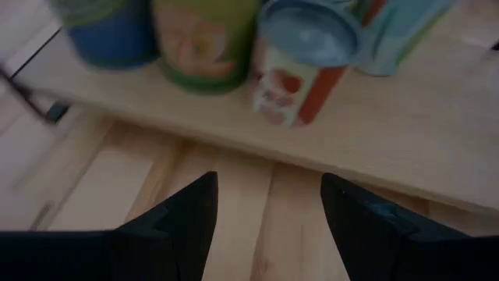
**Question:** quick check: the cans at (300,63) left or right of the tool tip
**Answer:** right

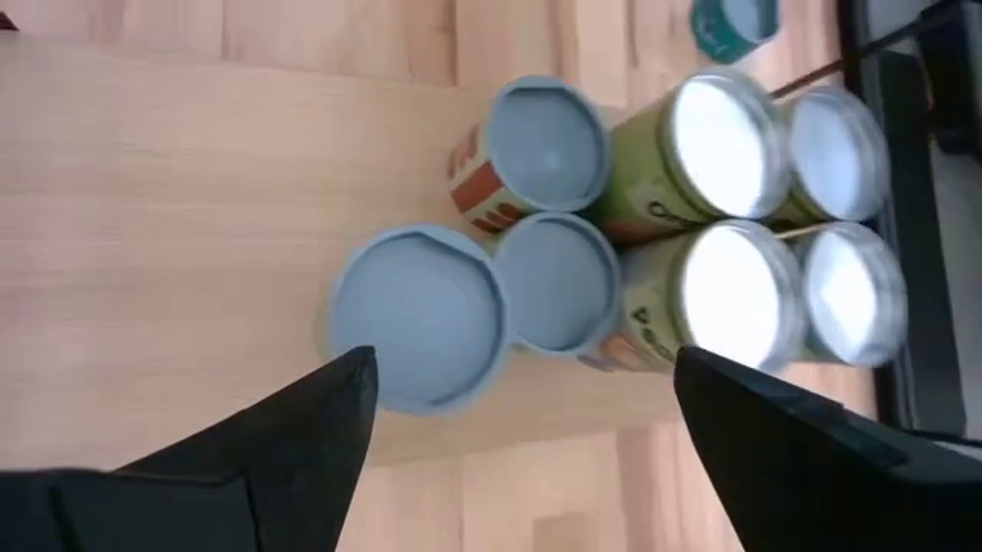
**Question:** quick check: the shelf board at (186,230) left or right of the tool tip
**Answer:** left

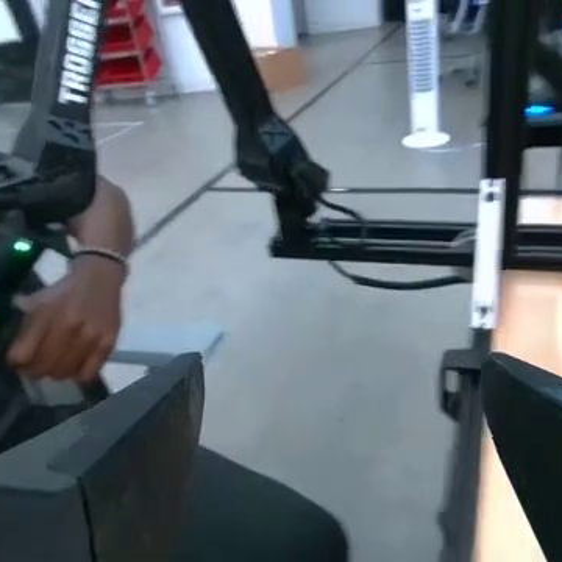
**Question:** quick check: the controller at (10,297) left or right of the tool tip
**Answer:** left

